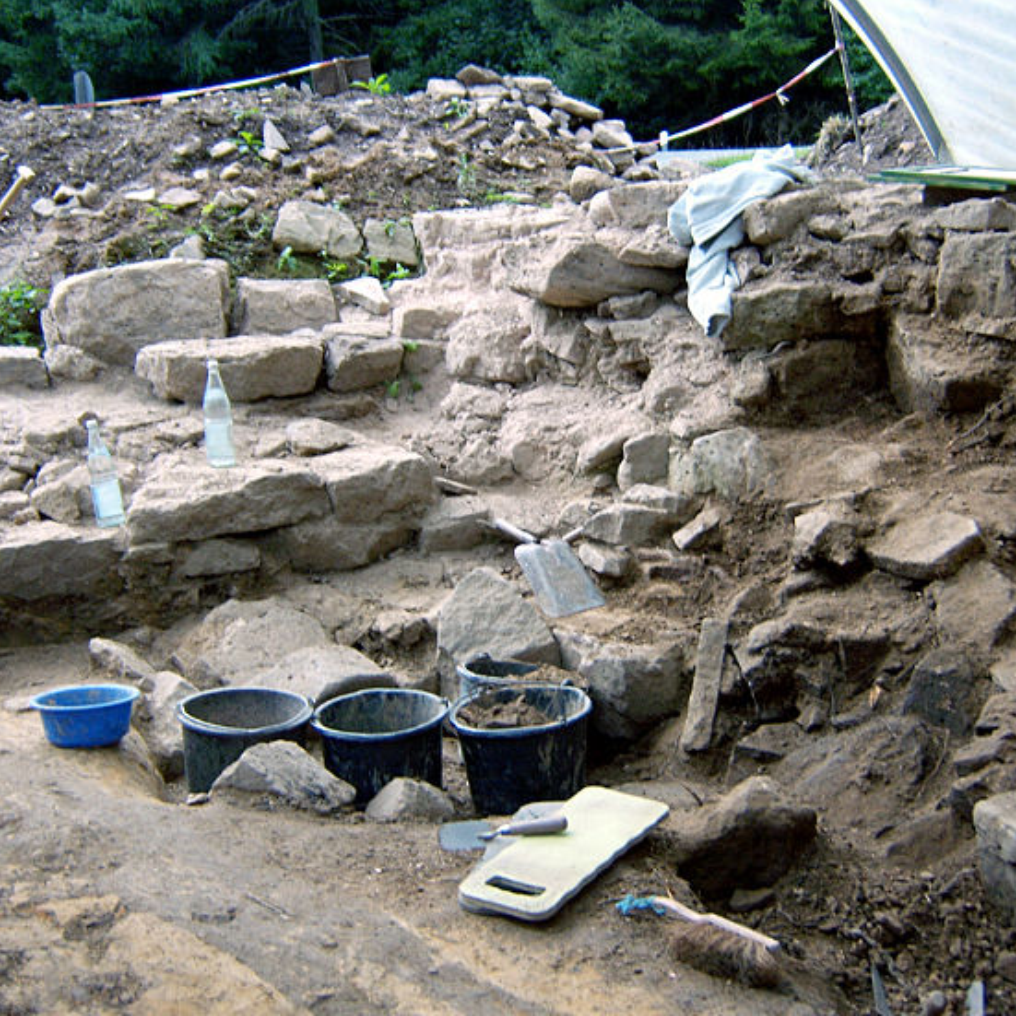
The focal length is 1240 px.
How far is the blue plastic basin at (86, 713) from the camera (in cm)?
433.6
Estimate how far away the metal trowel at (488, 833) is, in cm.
371.7
